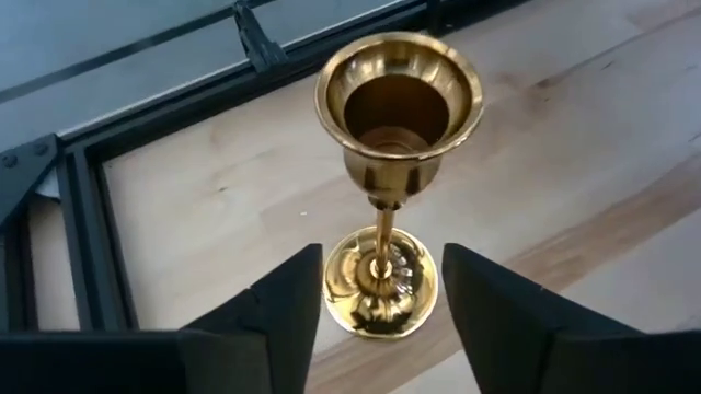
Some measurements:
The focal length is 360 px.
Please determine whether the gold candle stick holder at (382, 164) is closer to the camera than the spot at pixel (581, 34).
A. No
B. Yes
B. Yes
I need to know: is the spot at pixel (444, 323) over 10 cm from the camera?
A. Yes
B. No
A. Yes
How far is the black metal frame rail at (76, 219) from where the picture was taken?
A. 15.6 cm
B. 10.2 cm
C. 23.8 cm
C. 23.8 cm
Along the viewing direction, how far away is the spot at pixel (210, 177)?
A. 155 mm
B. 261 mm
B. 261 mm
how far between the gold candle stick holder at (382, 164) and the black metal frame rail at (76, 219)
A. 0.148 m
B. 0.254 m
B. 0.254 m
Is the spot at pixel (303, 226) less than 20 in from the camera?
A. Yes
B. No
A. Yes
